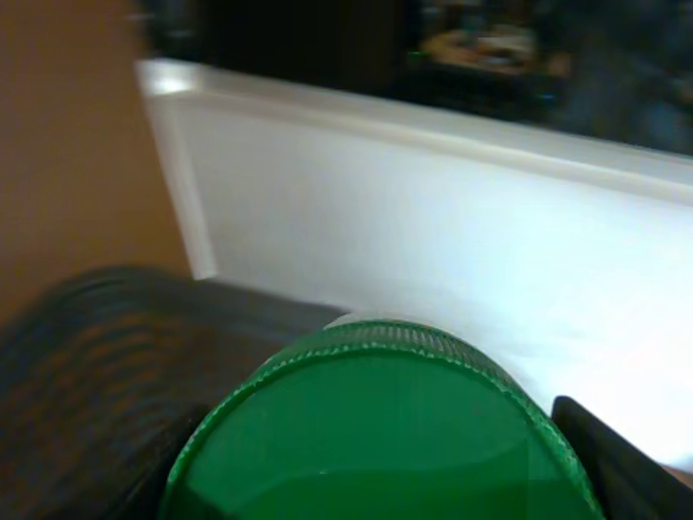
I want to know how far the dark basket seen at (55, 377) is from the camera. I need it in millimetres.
398 mm
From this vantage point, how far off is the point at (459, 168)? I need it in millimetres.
536 mm
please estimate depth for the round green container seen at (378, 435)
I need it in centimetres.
7.3 cm
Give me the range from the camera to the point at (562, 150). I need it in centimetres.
47.1 cm
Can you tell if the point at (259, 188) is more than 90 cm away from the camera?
no
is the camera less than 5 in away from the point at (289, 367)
yes
